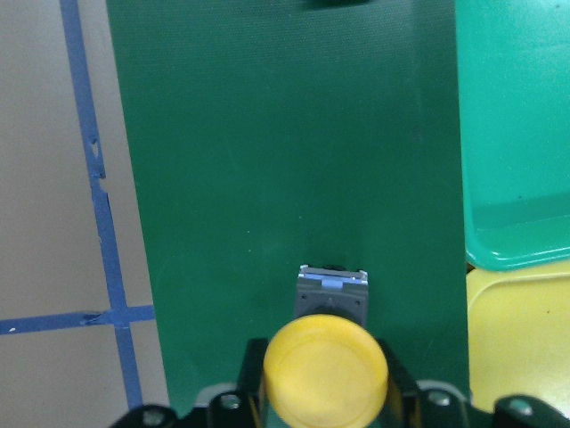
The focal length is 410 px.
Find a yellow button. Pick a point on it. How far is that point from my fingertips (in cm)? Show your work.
Where the fingertips would meet: at (317, 364), depth ≈ 16.0 cm
Yellow button: at (325, 367), depth ≈ 13.8 cm
Ahead = object depth − fingertip depth = 13.8 − 16.0 = -2.2 cm
Right of the fingertips ≈ 0.1 cm
Down from the fingertips ≈ -0.7 cm
Total distance = √(ahead² + right² + down²) = √((-2.2)² + 0.1² + (-0.7)²) = 2.3 cm
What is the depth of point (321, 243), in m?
0.193
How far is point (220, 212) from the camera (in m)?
0.188
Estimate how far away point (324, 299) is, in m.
0.167
